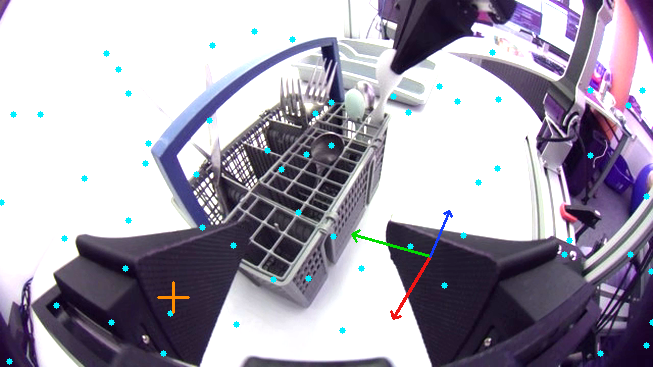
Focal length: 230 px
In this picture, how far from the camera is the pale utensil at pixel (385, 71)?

about 7.5 inches

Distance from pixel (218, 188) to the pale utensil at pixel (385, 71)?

about 7.8 inches

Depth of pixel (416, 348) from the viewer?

about 6.8 inches

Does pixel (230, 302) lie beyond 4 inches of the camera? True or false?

true

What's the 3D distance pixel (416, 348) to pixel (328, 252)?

about 6.0 inches

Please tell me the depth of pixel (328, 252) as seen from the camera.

about 8.4 inches

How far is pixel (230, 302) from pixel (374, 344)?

about 6.8 inches

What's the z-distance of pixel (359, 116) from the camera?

about 9.6 inches

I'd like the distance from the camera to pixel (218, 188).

about 8.7 inches

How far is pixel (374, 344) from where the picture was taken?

about 7.3 inches

